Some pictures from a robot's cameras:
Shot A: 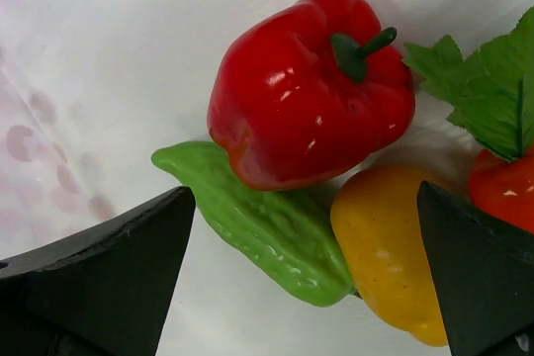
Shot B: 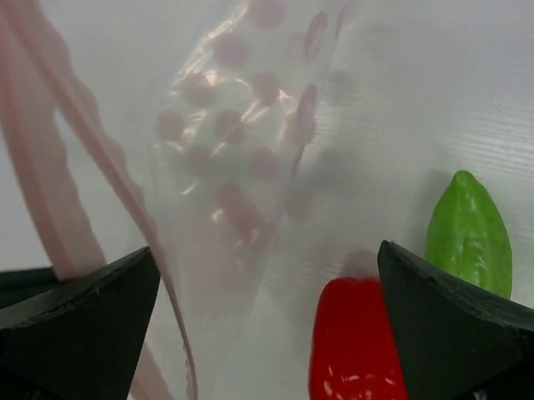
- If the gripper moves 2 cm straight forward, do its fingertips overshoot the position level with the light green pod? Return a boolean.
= false
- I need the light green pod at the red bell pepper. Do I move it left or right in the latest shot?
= left
